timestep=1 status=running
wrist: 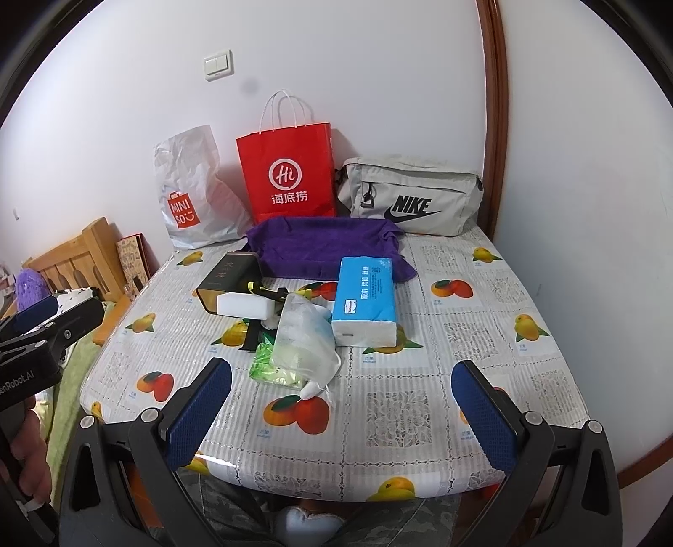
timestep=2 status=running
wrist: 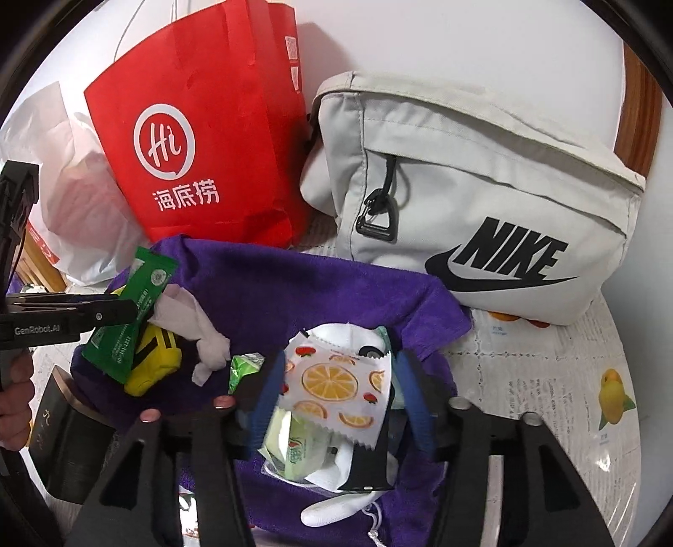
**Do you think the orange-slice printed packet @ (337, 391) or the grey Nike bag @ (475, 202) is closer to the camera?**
the orange-slice printed packet

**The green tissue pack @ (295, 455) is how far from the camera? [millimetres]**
111 millimeters

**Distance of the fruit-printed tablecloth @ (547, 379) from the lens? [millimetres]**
167 millimeters

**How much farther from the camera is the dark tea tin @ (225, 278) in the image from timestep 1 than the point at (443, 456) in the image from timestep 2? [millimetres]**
363 millimeters

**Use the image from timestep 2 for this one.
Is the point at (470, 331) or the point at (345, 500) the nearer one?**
the point at (345, 500)

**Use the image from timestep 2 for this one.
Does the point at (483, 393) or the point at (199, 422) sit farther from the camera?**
the point at (483, 393)

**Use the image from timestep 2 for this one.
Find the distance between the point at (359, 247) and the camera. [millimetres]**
214 millimeters

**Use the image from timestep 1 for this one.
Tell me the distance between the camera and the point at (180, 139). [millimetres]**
447 millimeters

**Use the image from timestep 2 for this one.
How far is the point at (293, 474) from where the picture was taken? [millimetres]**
112 millimeters

